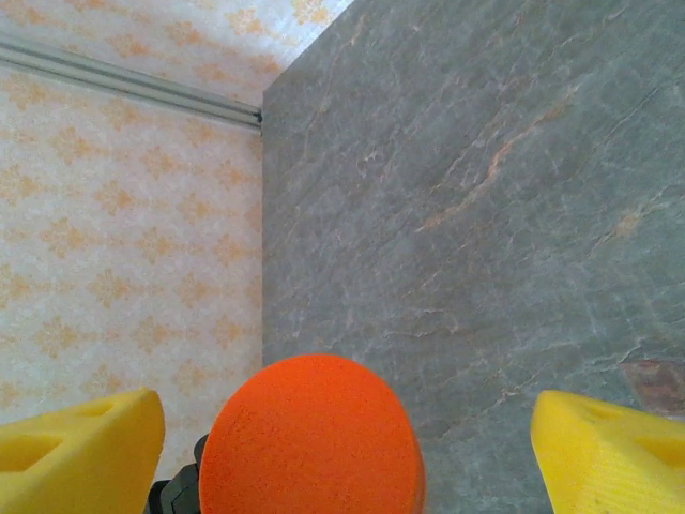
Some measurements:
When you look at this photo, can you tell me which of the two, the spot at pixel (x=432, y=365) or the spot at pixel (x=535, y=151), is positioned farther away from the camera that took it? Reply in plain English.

When the spot at pixel (x=432, y=365) and the spot at pixel (x=535, y=151) are compared by camera distance, the farther is the spot at pixel (x=432, y=365).

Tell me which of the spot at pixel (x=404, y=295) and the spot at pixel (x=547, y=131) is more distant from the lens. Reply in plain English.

Checking the spot at pixel (x=404, y=295) against the spot at pixel (x=547, y=131), the farther from the camera turns out to be the spot at pixel (x=404, y=295).

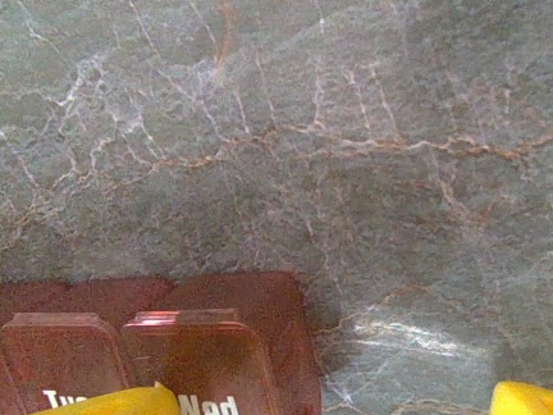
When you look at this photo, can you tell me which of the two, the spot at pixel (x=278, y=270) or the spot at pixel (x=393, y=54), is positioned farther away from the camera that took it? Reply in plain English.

When the spot at pixel (x=278, y=270) and the spot at pixel (x=393, y=54) are compared by camera distance, the farther is the spot at pixel (x=278, y=270).

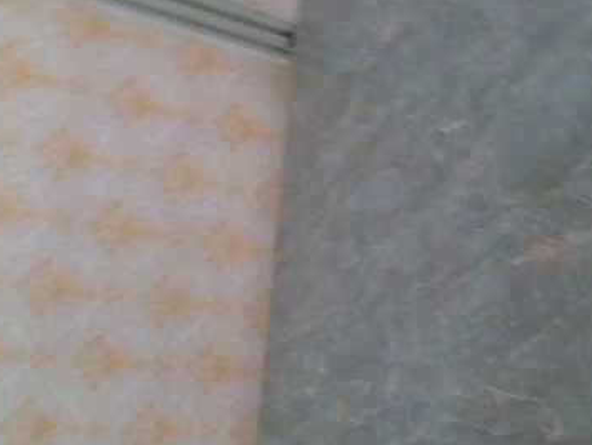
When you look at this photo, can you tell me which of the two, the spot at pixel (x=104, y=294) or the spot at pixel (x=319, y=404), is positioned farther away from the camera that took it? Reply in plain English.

When the spot at pixel (x=104, y=294) and the spot at pixel (x=319, y=404) are compared by camera distance, the farther is the spot at pixel (x=104, y=294).

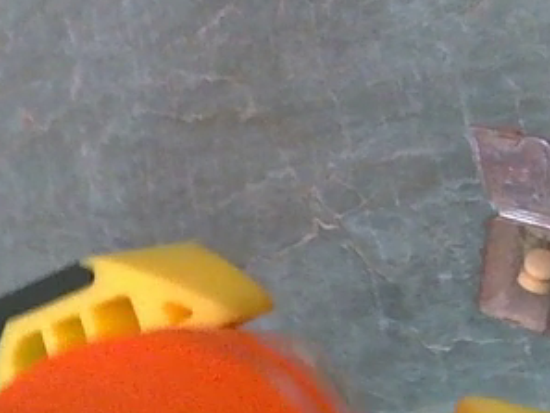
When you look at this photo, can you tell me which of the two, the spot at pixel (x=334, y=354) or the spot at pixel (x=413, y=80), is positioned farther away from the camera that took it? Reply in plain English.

When the spot at pixel (x=334, y=354) and the spot at pixel (x=413, y=80) are compared by camera distance, the farther is the spot at pixel (x=334, y=354).

